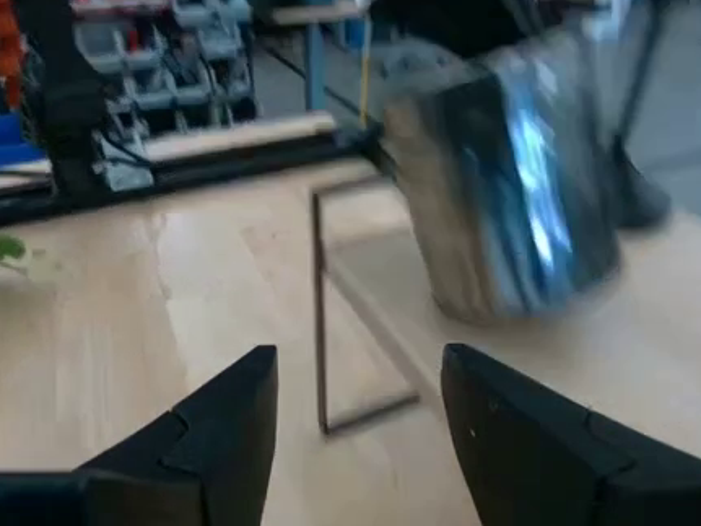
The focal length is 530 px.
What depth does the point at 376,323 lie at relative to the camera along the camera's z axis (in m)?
0.232

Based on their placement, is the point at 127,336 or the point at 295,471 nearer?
the point at 295,471

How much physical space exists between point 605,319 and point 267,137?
0.607 meters

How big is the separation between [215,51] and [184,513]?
7.612ft

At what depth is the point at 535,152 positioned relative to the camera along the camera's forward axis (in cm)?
17.9

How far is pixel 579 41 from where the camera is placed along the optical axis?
18.9 centimetres

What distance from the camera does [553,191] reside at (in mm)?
185

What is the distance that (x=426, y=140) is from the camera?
18.5 centimetres

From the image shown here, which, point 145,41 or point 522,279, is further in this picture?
point 145,41

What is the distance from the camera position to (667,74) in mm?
3913

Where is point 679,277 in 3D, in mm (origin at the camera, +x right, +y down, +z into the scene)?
(152, 7, 254)

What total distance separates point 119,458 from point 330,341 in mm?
372

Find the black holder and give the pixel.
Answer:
(319,305)

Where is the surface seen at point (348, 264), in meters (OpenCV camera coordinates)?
(-0.001, 0.001, 0.260)

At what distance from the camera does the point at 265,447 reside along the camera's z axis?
0.089 m

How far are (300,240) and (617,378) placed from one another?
1.283 feet

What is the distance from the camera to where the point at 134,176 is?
62.9 centimetres

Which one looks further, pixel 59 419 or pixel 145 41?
pixel 145 41
